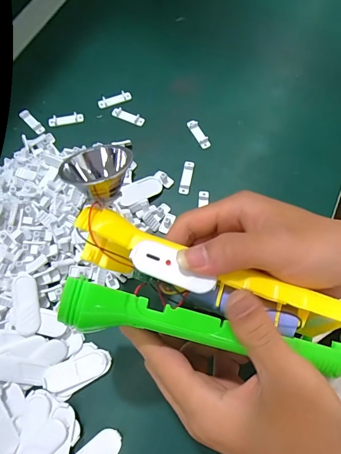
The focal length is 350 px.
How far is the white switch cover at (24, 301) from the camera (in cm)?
28.8
